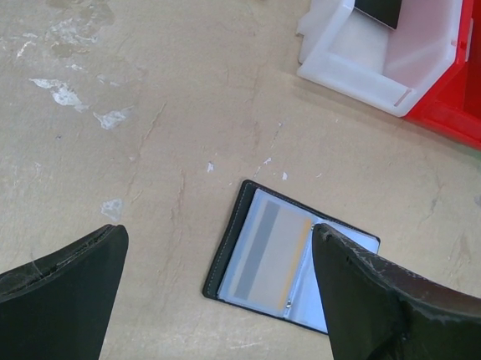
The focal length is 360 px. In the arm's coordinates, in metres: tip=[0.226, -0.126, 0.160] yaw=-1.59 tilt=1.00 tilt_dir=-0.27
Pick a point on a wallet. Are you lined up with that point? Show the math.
Wallet: at (261, 281)
Where the gripper would land if it went straight down: (159, 225)
Gap right in the image ≈ 0.087 m
Gap up in the image ≈ -0.047 m
Image right, in the arm's axes = (cos(yaw), sin(yaw)) = (cos(-1.59), sin(-1.59)) = (-0.019, -1.000)
Image up, in the arm's axes = (-sin(yaw), cos(yaw)) = (1.000, -0.019)
Move = gap right × image right + gap up × image up = 0.087 × (-0.019, -1.000) + (-0.047) × (1.000, -0.019) = (-0.049, -0.086) m
New position = tip + move = (0.226, -0.126) + (-0.049, -0.086) = (0.177, -0.212) m
Length of the move = √((-0.049)² + (-0.086)²) = 0.099 m
Lined up (within 0.02 m)? 0.099 ≥ 0.02, so no
